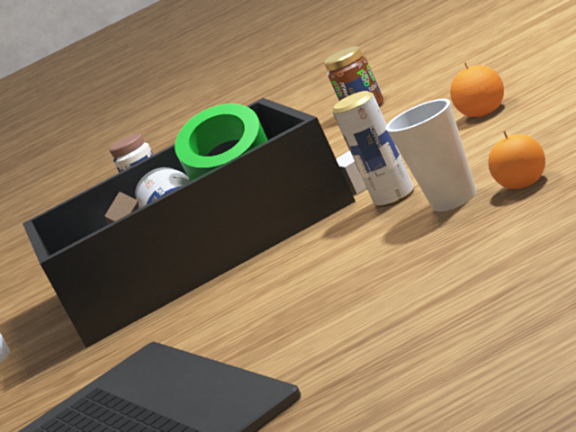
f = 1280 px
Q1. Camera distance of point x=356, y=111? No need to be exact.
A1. 5ft

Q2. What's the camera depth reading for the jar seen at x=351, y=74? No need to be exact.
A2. 6ft

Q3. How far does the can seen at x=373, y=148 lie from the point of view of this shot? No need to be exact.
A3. 5ft

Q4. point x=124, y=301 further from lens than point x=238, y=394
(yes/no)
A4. Yes

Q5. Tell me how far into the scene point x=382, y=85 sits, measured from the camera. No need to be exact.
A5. 7ft

